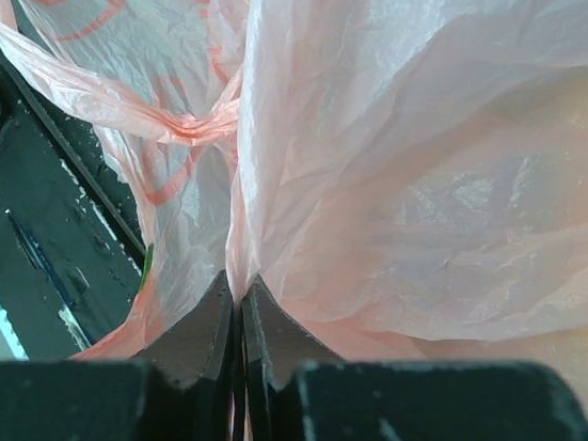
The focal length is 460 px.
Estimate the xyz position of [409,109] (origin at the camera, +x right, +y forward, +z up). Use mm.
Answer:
(55, 230, 53)

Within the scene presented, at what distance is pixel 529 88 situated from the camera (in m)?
0.23

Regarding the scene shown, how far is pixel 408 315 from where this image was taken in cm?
23.3

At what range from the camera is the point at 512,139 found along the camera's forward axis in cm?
22.9

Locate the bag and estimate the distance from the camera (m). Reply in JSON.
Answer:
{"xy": [432, 182], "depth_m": 0.233}

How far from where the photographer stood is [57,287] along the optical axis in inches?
11.98

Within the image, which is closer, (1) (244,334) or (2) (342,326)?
(1) (244,334)

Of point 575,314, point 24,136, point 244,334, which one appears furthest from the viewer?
point 24,136

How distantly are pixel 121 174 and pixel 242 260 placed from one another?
0.655ft

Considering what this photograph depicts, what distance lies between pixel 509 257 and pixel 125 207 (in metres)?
0.23

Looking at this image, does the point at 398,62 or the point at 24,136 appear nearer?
the point at 398,62

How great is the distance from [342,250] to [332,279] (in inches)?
0.60

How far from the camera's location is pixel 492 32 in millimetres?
228

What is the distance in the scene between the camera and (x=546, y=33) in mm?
231

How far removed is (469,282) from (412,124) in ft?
0.26

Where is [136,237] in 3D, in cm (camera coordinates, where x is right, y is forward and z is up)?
(-10.4, 29.4, -1.1)

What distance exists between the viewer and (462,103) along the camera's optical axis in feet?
0.76

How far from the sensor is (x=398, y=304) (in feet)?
0.77
